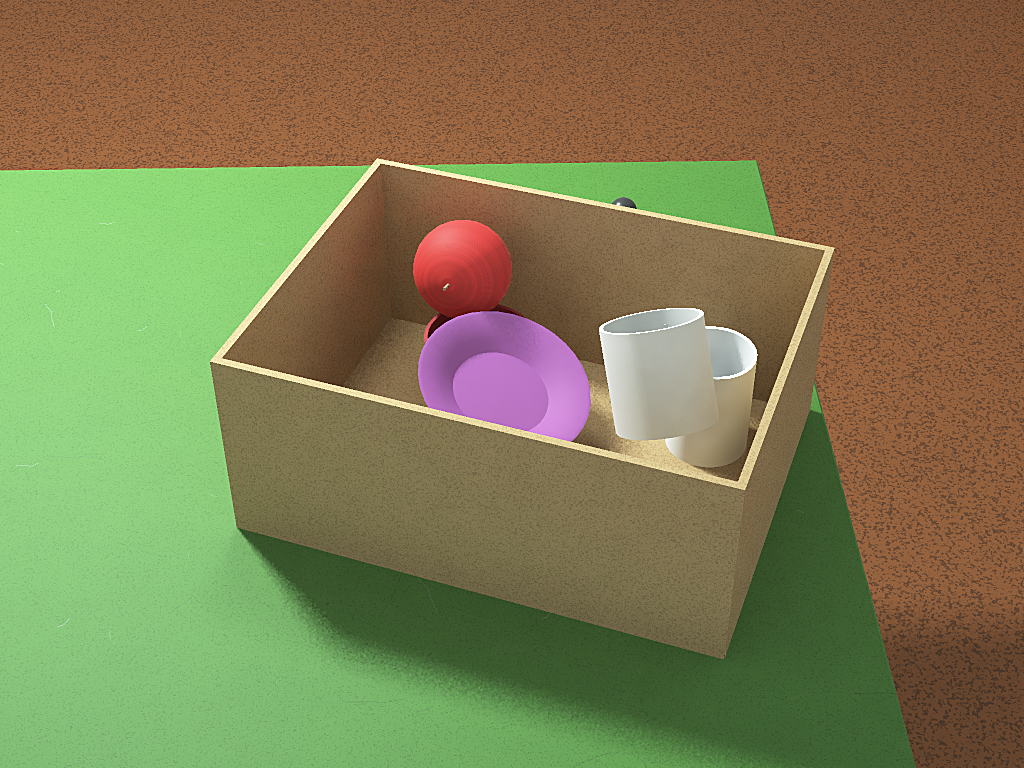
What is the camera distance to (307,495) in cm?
120.5

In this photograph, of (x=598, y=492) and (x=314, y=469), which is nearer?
(x=598, y=492)

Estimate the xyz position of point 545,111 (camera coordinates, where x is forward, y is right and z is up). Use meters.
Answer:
(3.003, 0.064, 0.519)

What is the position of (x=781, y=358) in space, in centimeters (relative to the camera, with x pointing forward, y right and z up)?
(133.8, 22.9, 2.2)

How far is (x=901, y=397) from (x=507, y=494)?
4.436ft

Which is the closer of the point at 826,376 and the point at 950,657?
the point at 950,657

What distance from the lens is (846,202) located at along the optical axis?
2754 mm

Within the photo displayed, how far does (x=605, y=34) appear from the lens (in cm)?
324.5

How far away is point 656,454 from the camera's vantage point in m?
1.320

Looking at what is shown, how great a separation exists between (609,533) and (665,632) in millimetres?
98

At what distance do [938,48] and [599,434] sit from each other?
7.016 feet

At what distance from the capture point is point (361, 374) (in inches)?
55.28

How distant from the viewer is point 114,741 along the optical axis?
1.098 m

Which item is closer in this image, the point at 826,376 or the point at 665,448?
the point at 665,448

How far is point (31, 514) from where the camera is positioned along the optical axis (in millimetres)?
1272

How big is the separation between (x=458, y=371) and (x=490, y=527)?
16.2 centimetres

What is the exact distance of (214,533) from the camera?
4.117 feet
